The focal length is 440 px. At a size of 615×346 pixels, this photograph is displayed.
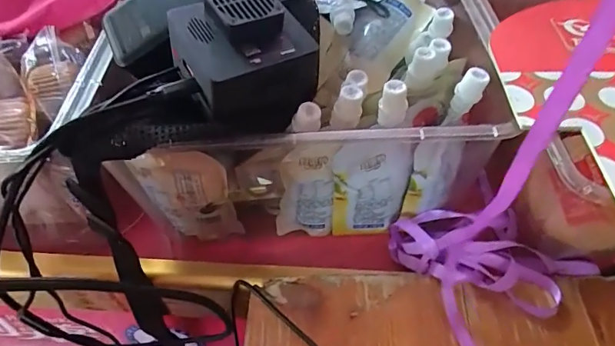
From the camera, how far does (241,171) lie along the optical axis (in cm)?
33.9

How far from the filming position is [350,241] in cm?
38.7

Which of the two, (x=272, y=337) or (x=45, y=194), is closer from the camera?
(x=272, y=337)

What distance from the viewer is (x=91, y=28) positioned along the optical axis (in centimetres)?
38.5

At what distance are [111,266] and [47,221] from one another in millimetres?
67

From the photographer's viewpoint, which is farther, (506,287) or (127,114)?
(506,287)

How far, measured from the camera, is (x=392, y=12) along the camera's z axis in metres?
0.373

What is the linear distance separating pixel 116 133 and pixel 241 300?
169 millimetres

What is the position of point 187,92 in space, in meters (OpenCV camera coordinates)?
(-0.075, -0.050, 0.273)

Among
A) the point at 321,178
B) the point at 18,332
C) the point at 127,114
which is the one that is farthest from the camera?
the point at 18,332

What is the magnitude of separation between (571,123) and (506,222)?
0.104 m

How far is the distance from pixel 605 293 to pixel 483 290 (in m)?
0.082

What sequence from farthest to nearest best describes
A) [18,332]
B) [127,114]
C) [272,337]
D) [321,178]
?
[18,332] > [321,178] > [272,337] > [127,114]

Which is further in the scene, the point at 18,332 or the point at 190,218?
the point at 18,332

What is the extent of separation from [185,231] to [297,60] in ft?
0.590

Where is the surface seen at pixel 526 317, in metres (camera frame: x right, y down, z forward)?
(0.143, 0.095, 0.285)

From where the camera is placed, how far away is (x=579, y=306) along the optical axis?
0.950 feet

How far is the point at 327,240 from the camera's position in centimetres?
38.8

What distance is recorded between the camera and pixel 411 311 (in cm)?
29.1

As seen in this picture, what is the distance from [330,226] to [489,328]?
0.145 m

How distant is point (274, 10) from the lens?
27.1 centimetres

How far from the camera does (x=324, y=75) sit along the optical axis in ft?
1.196

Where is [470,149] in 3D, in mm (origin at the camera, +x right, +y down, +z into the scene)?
(126, -18, 335)
